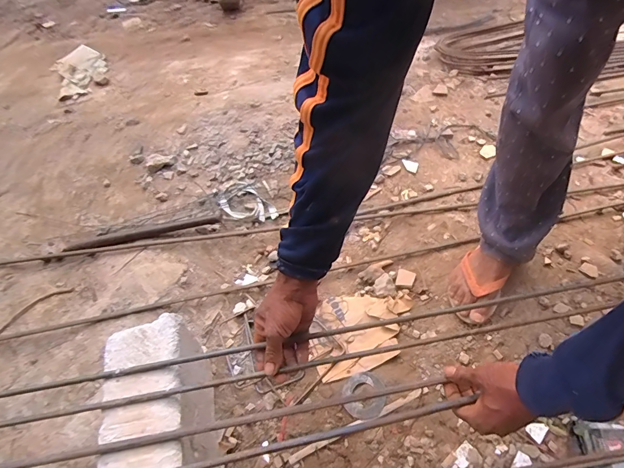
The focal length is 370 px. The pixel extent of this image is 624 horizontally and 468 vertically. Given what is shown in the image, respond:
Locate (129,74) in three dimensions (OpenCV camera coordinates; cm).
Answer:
(-63.6, -55.9, 134.3)

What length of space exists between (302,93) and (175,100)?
3.389 ft

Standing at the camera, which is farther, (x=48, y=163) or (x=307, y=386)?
(x=48, y=163)

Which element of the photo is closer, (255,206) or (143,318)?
(143,318)

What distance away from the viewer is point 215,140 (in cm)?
108.4

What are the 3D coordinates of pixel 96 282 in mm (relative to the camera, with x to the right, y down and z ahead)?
(-461, 105, 833)

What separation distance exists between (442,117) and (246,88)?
0.649 metres

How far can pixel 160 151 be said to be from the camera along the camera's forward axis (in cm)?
106.2

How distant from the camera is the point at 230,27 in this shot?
5.023ft

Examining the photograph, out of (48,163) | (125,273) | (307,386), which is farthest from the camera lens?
(48,163)

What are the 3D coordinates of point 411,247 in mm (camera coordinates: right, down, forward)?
(226, 31, 810)

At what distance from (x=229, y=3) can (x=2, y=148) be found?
105.0 centimetres

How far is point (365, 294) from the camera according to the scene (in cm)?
74.8

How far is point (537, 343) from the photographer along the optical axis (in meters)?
0.639

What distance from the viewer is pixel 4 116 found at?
1.224 m

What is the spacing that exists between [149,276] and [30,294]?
25.3cm

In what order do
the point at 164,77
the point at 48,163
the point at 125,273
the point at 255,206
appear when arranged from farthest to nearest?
the point at 164,77
the point at 48,163
the point at 255,206
the point at 125,273

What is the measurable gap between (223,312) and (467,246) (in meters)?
0.543

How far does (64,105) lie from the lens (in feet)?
4.081

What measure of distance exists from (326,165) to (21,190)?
3.308ft

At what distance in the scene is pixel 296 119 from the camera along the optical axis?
3.725 ft

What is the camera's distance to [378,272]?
754mm

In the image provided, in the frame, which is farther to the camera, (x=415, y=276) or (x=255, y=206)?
(x=255, y=206)
